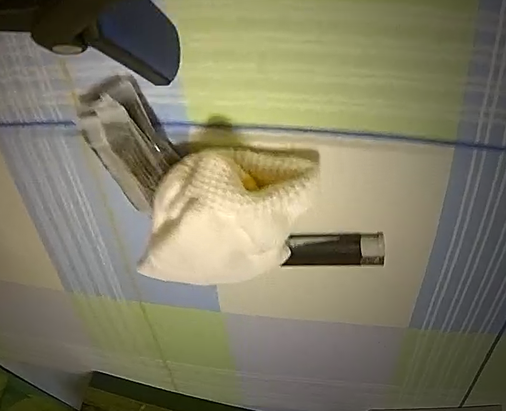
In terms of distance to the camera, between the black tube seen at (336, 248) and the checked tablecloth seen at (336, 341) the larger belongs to the checked tablecloth.
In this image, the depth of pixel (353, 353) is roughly 42.8 cm.
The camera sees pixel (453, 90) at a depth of 24.4 cm.
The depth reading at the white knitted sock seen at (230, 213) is 26.8 cm.
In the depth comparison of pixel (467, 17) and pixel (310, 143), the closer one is pixel (467, 17).
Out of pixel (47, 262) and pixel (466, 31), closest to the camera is pixel (466, 31).
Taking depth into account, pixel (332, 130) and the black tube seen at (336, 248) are 8.5 cm apart.
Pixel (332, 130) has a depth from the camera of 27.9 cm.
